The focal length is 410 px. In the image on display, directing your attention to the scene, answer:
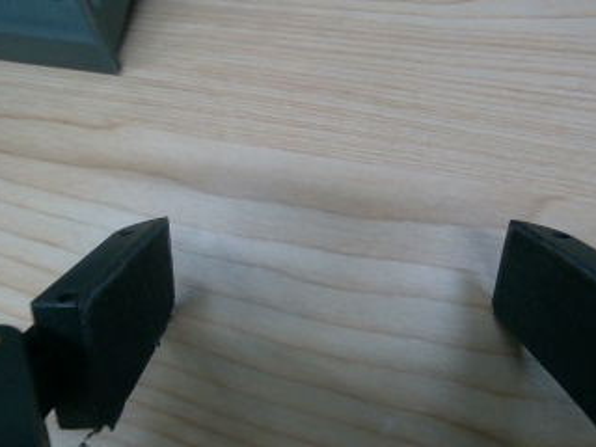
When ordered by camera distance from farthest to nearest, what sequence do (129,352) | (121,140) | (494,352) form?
1. (121,140)
2. (494,352)
3. (129,352)

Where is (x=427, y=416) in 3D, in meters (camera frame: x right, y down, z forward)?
(0.029, 0.043, 0.091)

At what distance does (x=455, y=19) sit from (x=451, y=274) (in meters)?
0.105

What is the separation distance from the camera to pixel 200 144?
127 mm

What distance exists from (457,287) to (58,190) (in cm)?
11.7

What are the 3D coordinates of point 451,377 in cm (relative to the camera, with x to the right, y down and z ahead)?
(3.6, 3.6, 9.5)

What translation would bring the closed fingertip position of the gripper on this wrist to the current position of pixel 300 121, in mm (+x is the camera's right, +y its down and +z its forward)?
(-7, -39, 19)

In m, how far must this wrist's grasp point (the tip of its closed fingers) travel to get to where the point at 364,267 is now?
0.012

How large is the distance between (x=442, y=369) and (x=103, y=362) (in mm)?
73

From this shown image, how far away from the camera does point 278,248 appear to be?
0.110m

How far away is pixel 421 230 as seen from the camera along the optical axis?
0.113 meters

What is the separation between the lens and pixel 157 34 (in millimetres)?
152

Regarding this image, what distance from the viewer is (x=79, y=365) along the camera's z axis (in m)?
0.061

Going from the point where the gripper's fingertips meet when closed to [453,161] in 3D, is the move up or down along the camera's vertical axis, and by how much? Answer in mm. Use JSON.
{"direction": "up", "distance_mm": 25}

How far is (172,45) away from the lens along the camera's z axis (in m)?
0.149

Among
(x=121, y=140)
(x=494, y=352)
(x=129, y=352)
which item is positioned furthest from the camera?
(x=121, y=140)

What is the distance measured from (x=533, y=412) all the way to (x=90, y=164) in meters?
0.136

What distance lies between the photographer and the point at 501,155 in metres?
0.124

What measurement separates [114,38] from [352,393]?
0.452 feet

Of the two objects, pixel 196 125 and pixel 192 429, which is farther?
pixel 196 125

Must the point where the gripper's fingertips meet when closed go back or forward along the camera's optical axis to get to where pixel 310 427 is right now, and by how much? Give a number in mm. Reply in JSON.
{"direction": "back", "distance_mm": 22}

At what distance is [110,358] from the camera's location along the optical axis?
66 millimetres

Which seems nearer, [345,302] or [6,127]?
[345,302]

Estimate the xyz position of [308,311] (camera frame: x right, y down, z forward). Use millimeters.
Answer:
(3, 22, 102)

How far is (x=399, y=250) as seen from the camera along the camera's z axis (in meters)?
0.110

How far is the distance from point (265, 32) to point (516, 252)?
11.9 centimetres

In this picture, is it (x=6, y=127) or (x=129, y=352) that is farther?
(x=6, y=127)
